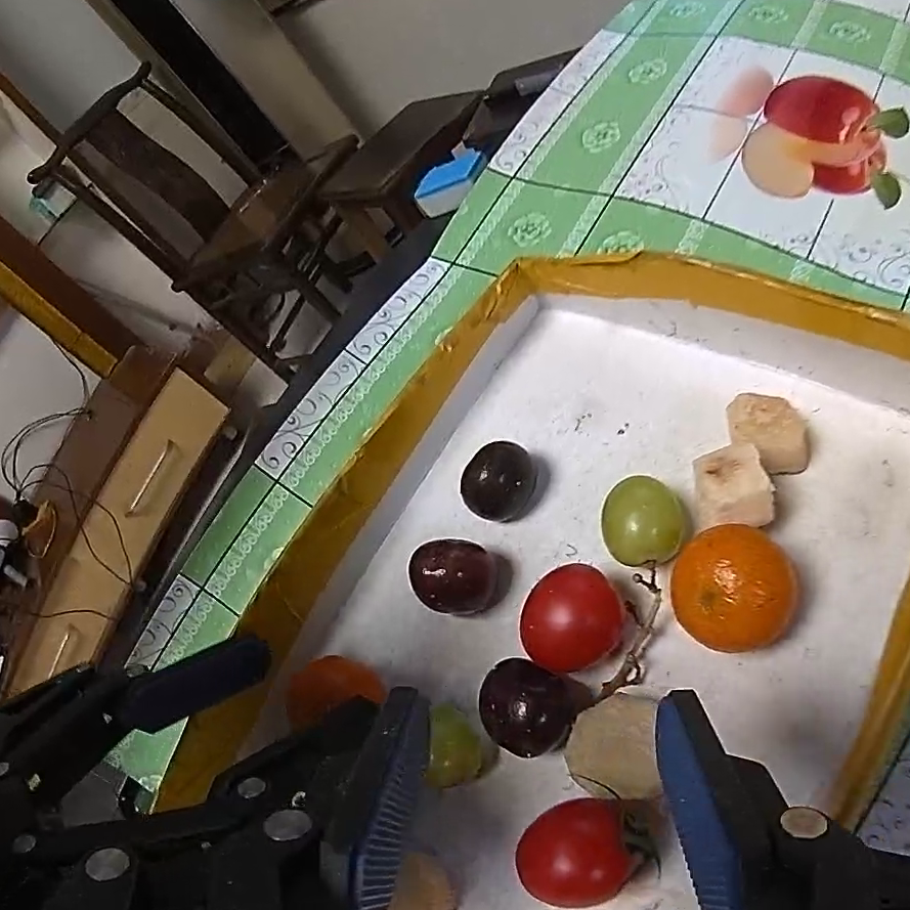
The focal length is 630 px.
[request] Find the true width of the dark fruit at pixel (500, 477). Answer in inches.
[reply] 1.0 in
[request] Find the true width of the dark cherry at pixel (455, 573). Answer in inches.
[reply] 1.2 in
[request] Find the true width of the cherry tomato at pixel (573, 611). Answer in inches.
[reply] 1.2 in
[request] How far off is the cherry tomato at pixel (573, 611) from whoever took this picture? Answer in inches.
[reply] 7.0 in
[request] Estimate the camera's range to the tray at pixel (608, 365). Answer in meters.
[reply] 0.240 m
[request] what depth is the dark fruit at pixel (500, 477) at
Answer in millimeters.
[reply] 213 mm
